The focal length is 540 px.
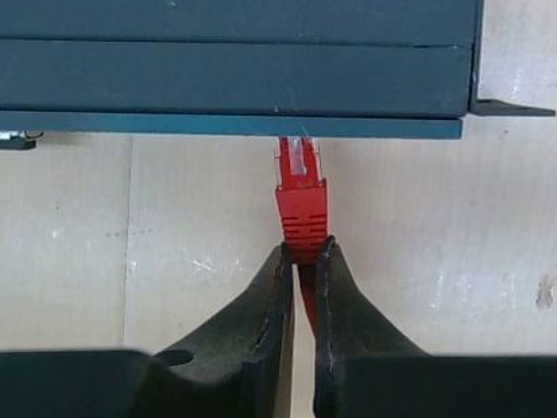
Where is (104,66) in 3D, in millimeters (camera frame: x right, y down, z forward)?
(-40, -33, 127)

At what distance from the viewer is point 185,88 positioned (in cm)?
12.6

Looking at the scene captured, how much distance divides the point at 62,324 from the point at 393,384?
175 mm

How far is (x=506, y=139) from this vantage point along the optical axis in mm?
159

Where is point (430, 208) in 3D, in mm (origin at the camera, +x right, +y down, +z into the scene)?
(49, 0, 166)

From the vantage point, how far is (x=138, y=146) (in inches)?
6.69

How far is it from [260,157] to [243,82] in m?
0.04

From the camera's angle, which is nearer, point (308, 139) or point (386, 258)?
point (308, 139)

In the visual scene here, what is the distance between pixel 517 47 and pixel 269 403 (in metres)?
0.13

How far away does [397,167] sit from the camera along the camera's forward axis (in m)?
0.16

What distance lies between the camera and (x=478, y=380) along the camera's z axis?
32 mm

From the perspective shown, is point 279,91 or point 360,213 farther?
point 360,213

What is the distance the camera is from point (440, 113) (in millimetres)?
121

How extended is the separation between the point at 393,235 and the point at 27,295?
0.401ft

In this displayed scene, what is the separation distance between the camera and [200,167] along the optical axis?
170 mm

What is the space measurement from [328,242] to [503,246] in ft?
0.21

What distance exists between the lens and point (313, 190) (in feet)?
0.46

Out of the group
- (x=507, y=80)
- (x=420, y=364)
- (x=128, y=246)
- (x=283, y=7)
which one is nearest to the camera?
(x=420, y=364)

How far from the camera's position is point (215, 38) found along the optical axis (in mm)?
123

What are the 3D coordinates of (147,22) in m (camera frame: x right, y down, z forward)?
(-0.030, -0.043, 0.125)

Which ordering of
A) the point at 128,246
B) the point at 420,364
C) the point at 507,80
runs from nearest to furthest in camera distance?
the point at 420,364 → the point at 507,80 → the point at 128,246

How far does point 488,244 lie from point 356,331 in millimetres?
98
